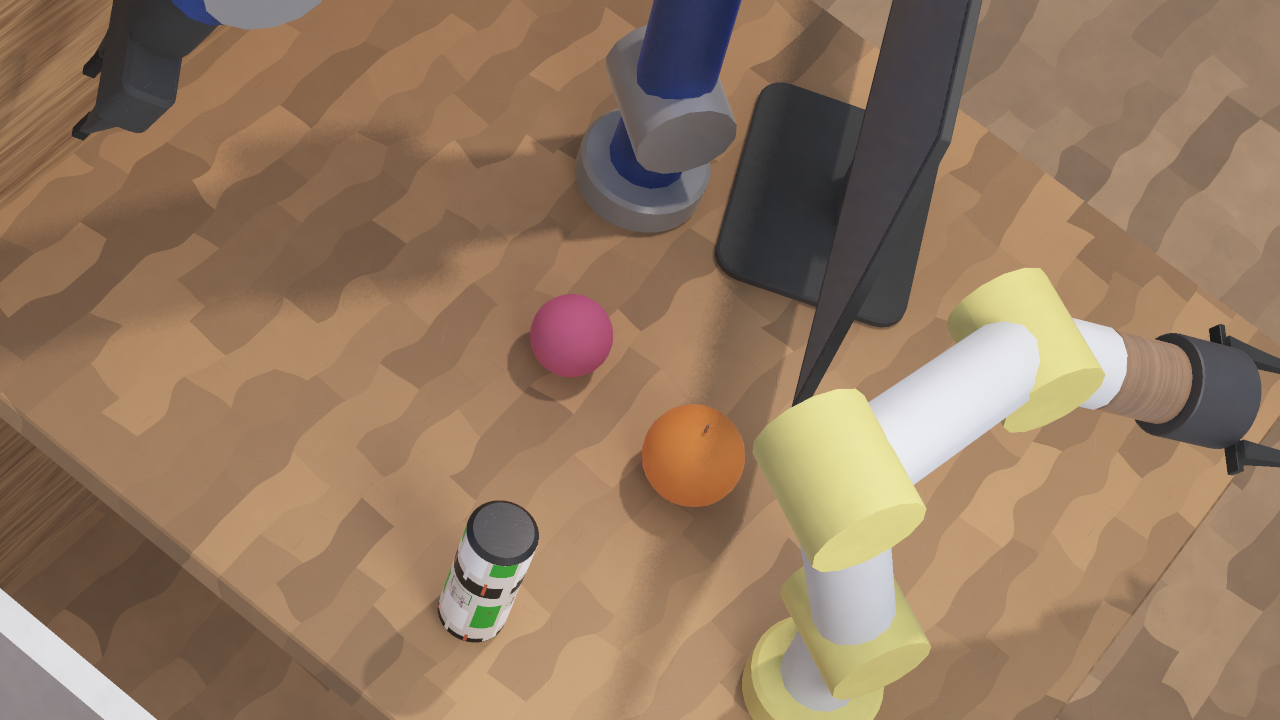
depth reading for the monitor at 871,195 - 2.02 m
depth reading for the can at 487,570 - 1.93 m
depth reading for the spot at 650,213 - 2.24 m
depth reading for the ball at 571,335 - 2.12 m
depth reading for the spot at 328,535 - 2.05 m
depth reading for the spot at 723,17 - 2.06 m
